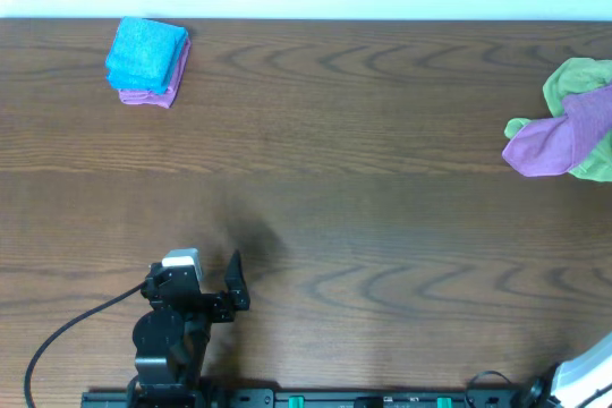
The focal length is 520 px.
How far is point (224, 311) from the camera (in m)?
0.714
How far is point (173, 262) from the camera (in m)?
0.770
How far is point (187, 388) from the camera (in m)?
0.618
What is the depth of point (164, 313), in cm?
60.3
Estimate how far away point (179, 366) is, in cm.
61.1
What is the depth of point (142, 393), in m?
0.619
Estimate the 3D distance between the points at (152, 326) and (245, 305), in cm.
16.8
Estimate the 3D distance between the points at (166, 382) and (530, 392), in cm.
47.3
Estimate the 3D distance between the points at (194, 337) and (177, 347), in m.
0.080
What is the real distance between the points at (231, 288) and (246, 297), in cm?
2.7
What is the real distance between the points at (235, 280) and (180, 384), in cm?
15.5
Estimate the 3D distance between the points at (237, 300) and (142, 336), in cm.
16.7
